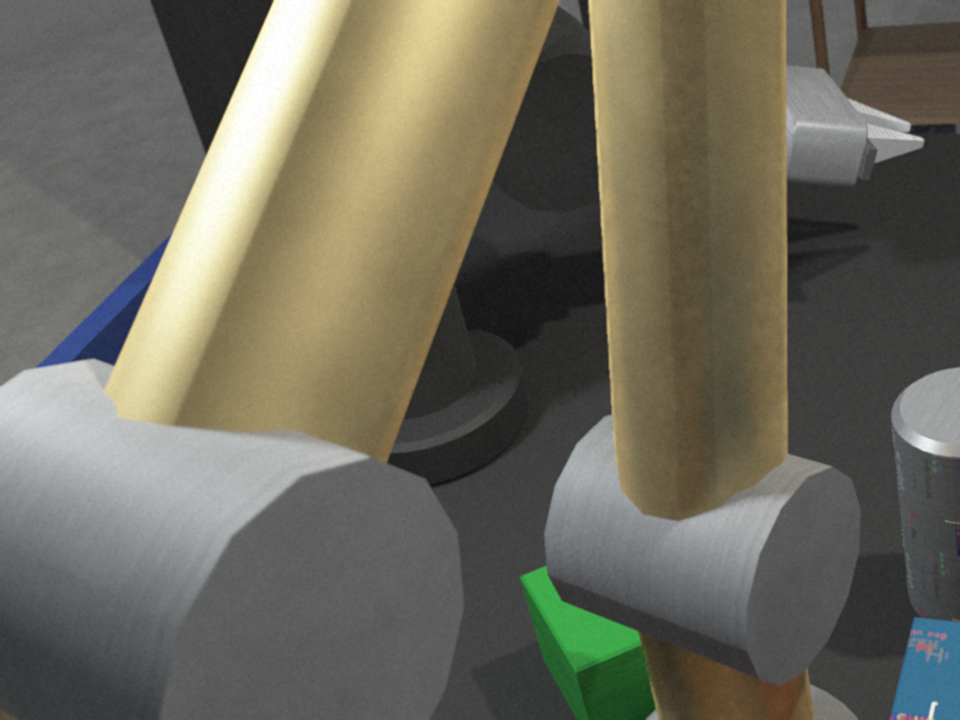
The z-distance from the camera to the spot at pixel (x=525, y=446) is 97 centimetres.
From the viewpoint of this photo, the spot at pixel (x=60, y=475) is 32 centimetres away.
From the lens, the spot at pixel (x=150, y=552) is about 30 centimetres away.
Looking through the camera, the spot at pixel (x=710, y=215) is about 53 centimetres away.
The range from the camera to the spot at pixel (x=149, y=342) is 34 centimetres.
The spot at pixel (x=767, y=659) has a depth from the camera of 58 centimetres.
The estimated depth of the spot at pixel (x=895, y=84) from the camera is 225 centimetres.
The Euclidean distance from the spot at pixel (x=525, y=446) to the spot at pixel (x=149, y=342) measures 65 centimetres.
